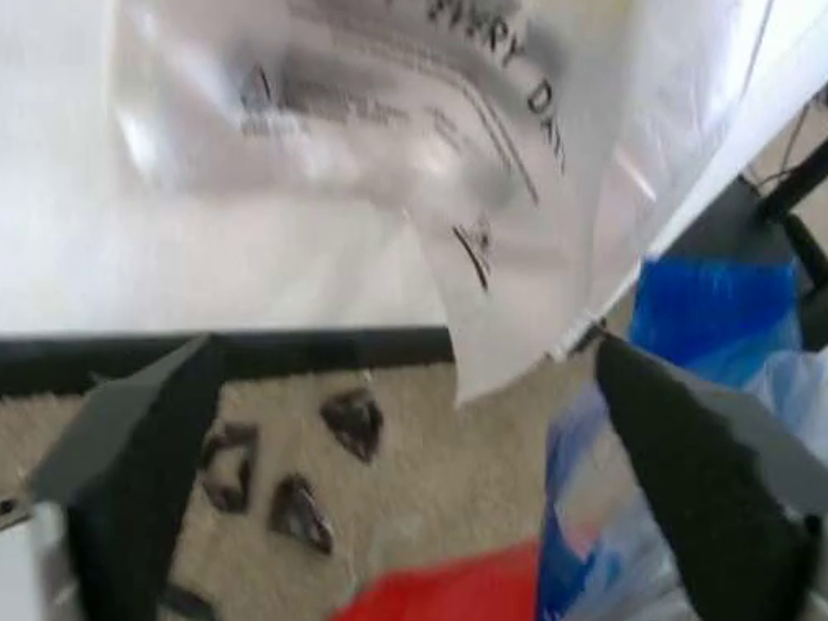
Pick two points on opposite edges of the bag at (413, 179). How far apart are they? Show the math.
Actual size ≈ 30.5 cm
Edges: (148, 179), (695, 179)
Apparent size = 695 - 148 = 547 px
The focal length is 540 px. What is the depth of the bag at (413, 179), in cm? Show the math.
Depth = focal length × actual size / apparent size = 540 × 30.5 / 547 = 30.1 cm
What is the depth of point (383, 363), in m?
0.571
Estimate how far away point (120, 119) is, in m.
0.270
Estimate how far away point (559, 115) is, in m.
0.300
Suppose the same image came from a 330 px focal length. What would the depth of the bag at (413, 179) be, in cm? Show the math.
Depth = focal length × actual size / apparent size = 330 × 30.5 / 547 = 18.4 cm
